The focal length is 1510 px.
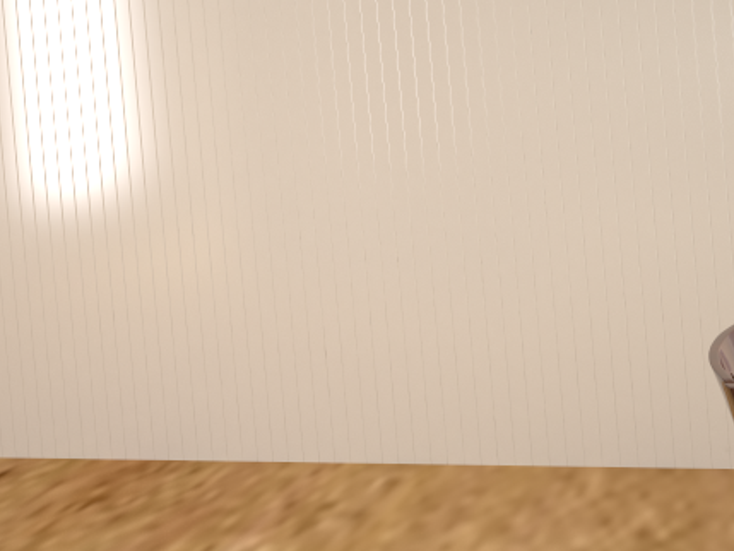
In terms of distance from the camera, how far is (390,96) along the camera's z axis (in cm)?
455

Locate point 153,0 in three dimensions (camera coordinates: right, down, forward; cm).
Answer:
(-68, -87, 471)

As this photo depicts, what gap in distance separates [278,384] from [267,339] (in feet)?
0.46

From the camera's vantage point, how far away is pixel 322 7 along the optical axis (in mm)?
4559

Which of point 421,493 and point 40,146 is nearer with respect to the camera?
point 421,493

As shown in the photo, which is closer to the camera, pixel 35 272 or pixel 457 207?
pixel 457 207

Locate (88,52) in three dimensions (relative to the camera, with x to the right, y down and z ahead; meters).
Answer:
(-0.90, -0.72, 4.80)

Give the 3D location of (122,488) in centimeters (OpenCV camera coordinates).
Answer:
(-75, 64, 468)

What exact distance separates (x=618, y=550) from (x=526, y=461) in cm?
78

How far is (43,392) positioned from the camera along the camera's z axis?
5.05 meters

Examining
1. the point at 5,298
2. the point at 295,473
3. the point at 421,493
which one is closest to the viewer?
the point at 421,493

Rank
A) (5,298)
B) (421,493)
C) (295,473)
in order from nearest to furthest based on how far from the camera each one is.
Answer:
(421,493)
(295,473)
(5,298)

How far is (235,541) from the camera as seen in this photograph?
4122 millimetres

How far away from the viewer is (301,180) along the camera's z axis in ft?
15.3

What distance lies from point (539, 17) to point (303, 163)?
851 millimetres

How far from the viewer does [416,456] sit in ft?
15.5

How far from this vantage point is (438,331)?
4.64 metres

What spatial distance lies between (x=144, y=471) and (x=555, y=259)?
1457 mm

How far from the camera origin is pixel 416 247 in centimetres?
461

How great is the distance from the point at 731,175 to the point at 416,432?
1212 mm

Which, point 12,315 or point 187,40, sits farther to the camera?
point 12,315

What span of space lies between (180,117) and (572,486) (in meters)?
1.62

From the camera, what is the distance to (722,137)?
14.1 ft
